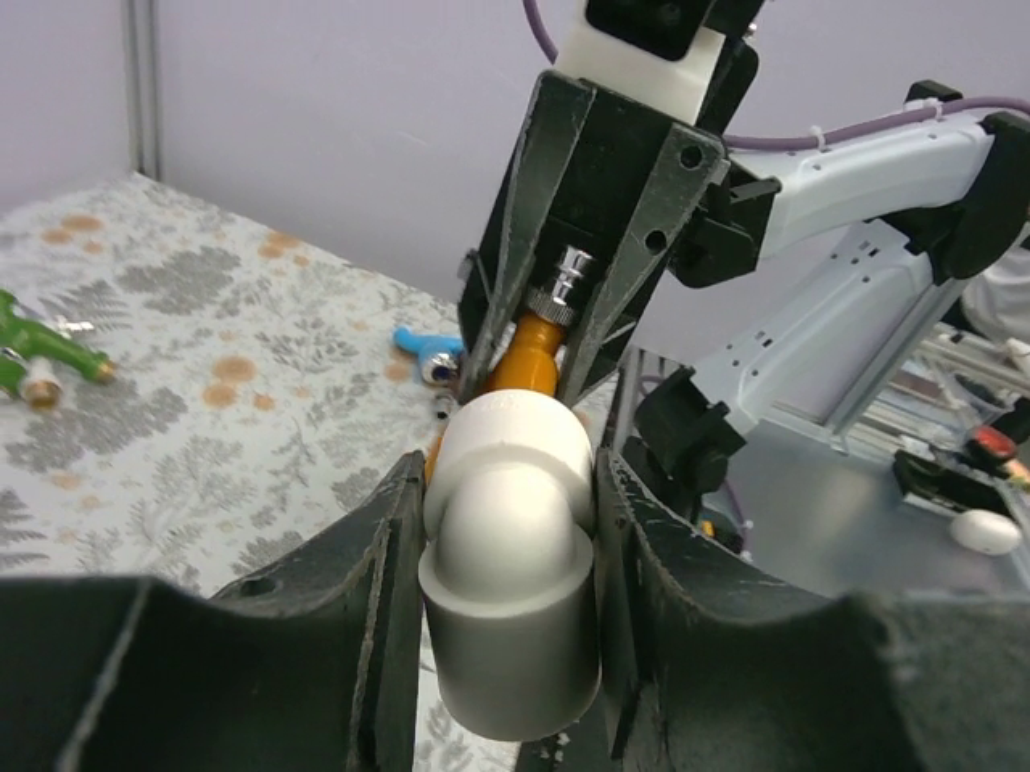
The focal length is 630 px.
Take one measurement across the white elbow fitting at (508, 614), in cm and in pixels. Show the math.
Real span ≈ 7.0 cm
Edges: (501, 391), (512, 740)
Apparent span = √((512 - 501)² + (740 - 391)²) = 349 px
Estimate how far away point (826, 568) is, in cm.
63.5
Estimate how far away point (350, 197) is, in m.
0.840
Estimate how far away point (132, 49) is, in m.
0.779
